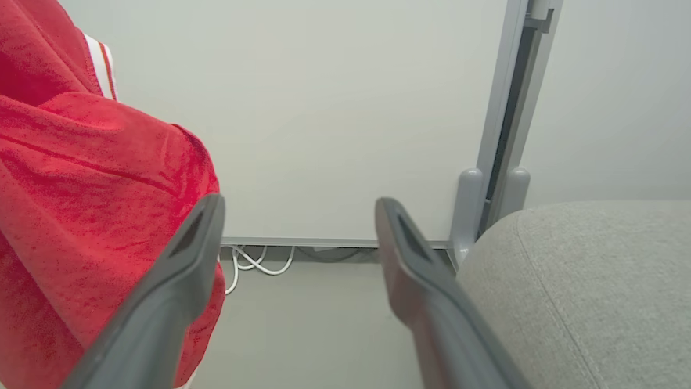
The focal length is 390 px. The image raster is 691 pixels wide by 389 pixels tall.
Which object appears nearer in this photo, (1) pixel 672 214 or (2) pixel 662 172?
(1) pixel 672 214

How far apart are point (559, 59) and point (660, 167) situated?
11.43 inches

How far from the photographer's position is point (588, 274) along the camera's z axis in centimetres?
32.0

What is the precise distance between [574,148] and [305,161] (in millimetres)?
461

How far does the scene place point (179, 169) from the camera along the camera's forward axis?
20.3 centimetres

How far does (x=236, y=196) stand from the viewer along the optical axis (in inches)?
28.82

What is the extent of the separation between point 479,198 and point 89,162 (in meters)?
0.68

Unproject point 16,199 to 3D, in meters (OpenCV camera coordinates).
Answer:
(-0.128, 0.002, 0.134)

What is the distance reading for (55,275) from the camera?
0.14m

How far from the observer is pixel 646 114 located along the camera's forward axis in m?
0.66

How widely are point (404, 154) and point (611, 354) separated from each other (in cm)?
46.7

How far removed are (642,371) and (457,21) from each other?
1.613ft

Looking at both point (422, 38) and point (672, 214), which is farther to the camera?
point (422, 38)

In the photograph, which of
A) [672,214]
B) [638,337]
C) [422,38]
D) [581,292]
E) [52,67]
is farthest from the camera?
[422,38]

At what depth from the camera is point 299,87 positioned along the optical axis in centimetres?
62.3

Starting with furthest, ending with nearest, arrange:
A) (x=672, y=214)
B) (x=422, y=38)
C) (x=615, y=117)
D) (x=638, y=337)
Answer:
(x=615, y=117) > (x=422, y=38) > (x=672, y=214) > (x=638, y=337)

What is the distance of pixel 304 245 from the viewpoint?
0.80 meters

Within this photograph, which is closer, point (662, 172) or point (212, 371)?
point (212, 371)

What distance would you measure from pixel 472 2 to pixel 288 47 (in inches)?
10.88

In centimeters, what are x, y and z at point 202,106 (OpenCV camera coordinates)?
(-24.8, -15.3, 63.6)

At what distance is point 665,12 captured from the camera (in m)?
0.57

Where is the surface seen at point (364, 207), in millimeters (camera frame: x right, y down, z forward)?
(33, 25, 748)

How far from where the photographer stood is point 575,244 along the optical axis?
0.35 metres
